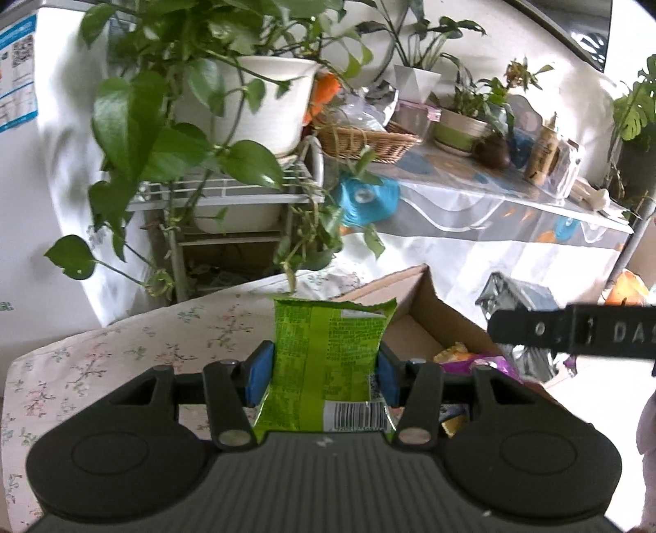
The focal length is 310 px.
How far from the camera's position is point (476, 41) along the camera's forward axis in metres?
0.562

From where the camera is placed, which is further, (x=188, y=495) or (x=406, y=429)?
(x=406, y=429)

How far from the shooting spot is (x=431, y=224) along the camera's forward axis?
508mm

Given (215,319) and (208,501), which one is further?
(215,319)

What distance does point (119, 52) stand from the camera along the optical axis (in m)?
0.271

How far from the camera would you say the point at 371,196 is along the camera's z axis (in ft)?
1.476

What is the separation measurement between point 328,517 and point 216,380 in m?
0.058

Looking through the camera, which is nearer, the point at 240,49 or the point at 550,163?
the point at 240,49

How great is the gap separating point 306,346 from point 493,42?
0.933 metres

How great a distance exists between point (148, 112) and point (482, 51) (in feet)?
2.798

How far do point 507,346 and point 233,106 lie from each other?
285 mm

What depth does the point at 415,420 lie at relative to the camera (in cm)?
6.5

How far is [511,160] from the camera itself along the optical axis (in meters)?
0.687

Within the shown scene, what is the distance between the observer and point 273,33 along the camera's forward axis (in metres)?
0.243

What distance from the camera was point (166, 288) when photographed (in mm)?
335

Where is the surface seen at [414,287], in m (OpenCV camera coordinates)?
(0.111, 0.016, 0.366)

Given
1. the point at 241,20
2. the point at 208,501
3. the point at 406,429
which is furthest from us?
the point at 241,20

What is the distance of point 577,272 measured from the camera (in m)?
0.737

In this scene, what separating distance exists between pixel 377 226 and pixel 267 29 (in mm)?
341

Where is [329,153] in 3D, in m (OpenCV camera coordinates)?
(0.007, -0.199, 0.475)

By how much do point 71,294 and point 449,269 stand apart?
2.132 ft

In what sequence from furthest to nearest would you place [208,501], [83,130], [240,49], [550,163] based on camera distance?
[550,163] → [83,130] → [240,49] → [208,501]

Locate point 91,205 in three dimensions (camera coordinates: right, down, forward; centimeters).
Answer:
(-28.1, -8.4, 28.2)
